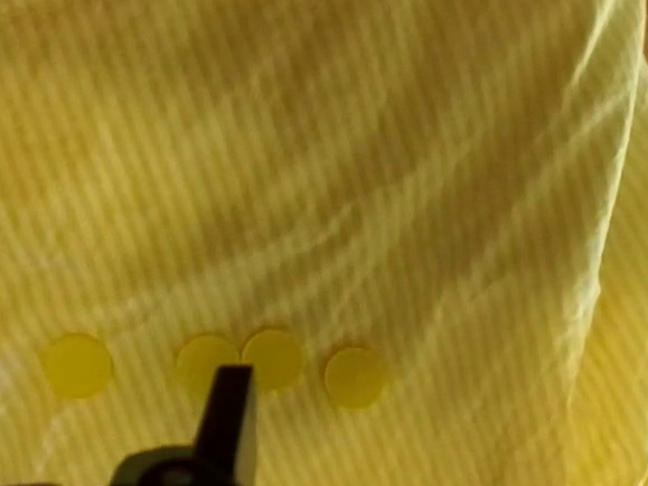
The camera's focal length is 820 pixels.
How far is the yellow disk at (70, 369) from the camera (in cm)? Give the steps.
True size ≈ 3.2 cm
Edge pixels: (48, 381), (107, 351)
Apparent size = √((107 − 48)² + (381 − 351)²) = 66 px
Distance = focal length × true size ÷ apparent size = 820 × 3.2 ÷ 66 = 39.8 cm
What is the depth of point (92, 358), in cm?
40.4
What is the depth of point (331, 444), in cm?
43.6
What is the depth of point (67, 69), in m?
0.383
